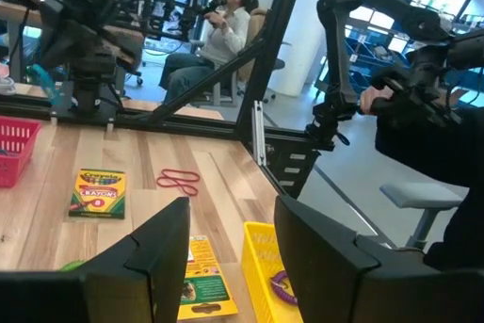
Prompt: Assuming the yellow-and-green crayon box at pixel [100, 185] stays put, should the purple coil be carried down or up in the picture to reach it?
Response: up

Prompt: So in this shot, is the purple coil right or left of the yellow-and-green crayon box at pixel [100, 185]?
Response: right

